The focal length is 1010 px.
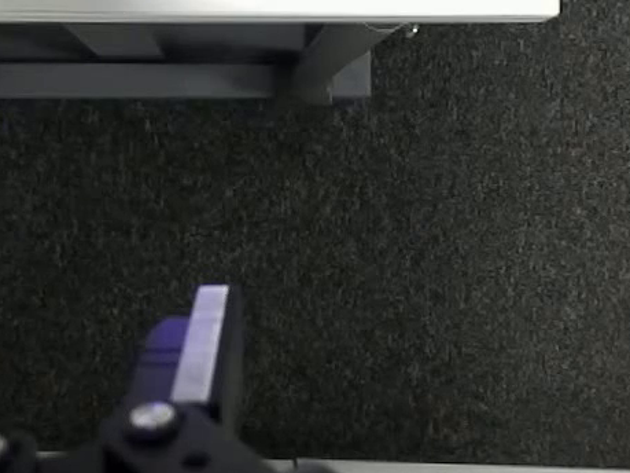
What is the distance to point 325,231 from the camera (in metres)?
1.357

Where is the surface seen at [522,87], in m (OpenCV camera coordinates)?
(0.272, -0.196, 1.313)

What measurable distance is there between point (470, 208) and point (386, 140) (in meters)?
0.143

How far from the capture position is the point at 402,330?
4.464ft

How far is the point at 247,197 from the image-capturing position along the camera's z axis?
136.6 cm

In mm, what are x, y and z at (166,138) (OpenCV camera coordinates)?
(-203, -135, 1382)

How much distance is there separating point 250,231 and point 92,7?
33.12 inches

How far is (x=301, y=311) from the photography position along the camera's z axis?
136.9 cm

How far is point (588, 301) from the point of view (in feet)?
4.411

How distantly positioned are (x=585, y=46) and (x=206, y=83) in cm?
50.2

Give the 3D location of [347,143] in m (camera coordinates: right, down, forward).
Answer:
(0.044, -0.124, 1.343)

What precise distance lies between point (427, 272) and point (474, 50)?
30.1cm

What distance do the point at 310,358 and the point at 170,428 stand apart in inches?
50.28

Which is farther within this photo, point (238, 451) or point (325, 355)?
point (325, 355)

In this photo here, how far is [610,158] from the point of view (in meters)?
1.319

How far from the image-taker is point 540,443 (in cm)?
136.6

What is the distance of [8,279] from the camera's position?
1415 millimetres

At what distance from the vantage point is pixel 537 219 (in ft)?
4.376

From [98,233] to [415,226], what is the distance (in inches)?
17.29
